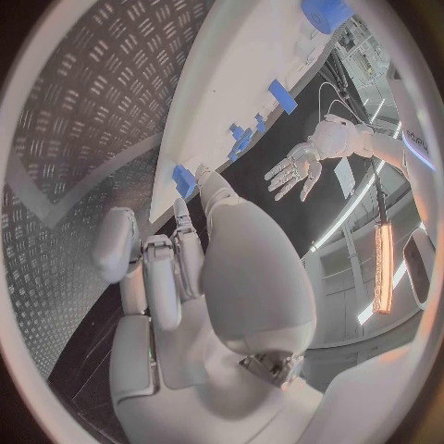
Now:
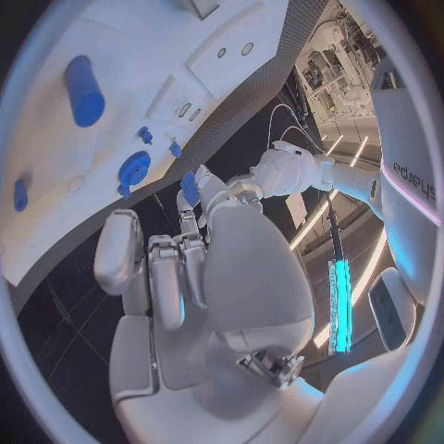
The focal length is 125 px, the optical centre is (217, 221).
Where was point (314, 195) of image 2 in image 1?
[361, 166]
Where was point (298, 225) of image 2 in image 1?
[347, 195]
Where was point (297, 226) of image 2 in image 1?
[346, 196]
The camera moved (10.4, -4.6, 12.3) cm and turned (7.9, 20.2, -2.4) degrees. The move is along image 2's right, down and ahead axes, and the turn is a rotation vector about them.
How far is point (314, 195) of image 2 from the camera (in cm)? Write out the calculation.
Match in image 1: (361, 166)
Lens distortion: too large to triangulate
Depth by eye: about 110.7 cm
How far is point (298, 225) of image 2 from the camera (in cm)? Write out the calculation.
Match in image 1: (347, 195)
Lens distortion: too large to triangulate
Depth by eye: about 113.1 cm
